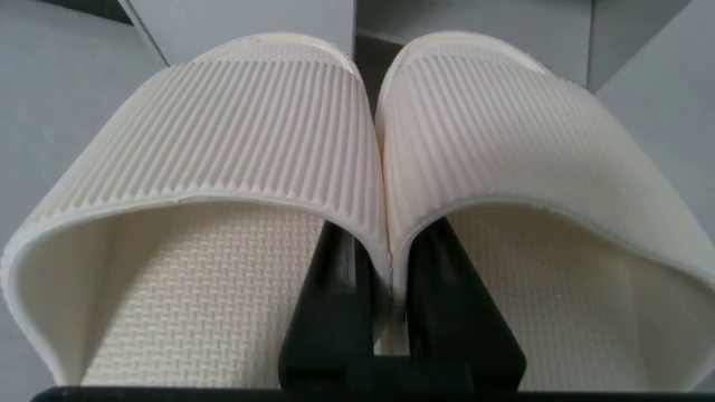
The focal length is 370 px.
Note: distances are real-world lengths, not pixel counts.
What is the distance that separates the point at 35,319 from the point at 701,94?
41.4 cm

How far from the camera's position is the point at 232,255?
12.5cm

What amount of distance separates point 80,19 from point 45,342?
1115 millimetres

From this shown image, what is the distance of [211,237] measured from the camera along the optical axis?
0.126 meters

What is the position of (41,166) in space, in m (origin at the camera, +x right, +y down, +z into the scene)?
(-0.677, -0.069, 0.775)

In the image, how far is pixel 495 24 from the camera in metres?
0.460

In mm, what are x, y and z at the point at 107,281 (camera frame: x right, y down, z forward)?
(-83, 28, 121)

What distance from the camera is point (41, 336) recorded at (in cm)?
9.9

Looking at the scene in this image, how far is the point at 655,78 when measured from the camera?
0.301 m

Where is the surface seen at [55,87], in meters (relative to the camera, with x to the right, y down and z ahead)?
(-0.701, -0.260, 0.838)

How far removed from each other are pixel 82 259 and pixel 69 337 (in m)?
0.023

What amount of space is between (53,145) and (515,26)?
937 millimetres

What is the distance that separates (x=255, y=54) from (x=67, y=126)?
35.23 inches

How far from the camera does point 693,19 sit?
0.850ft

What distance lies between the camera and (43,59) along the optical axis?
0.861m

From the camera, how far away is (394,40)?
1.502 feet

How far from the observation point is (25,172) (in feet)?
2.519
